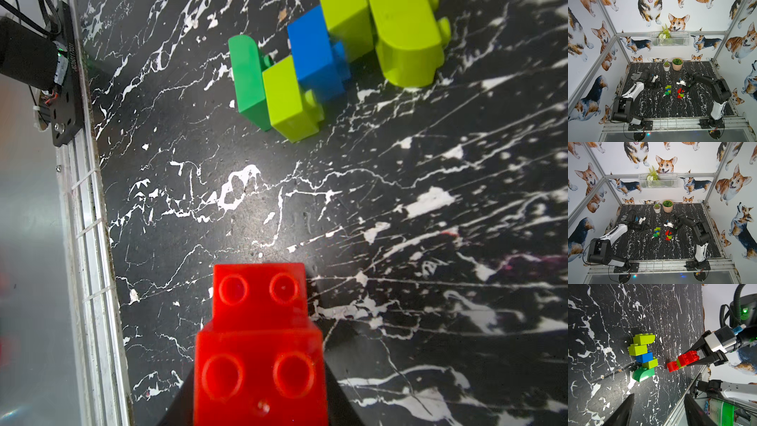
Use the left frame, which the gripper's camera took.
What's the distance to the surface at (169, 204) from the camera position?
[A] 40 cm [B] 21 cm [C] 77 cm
B
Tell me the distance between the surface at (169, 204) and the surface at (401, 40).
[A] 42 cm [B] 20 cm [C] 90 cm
B
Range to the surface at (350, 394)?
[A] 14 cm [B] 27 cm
A
